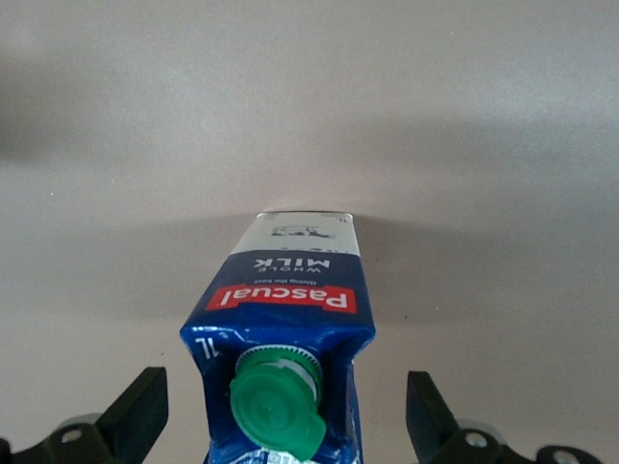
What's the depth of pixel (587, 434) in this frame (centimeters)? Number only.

36.5

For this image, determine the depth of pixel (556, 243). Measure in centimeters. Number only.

32.1

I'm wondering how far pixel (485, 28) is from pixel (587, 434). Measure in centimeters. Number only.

36.3

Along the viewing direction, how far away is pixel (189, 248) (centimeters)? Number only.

33.3

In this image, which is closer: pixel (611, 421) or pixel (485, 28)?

pixel (485, 28)

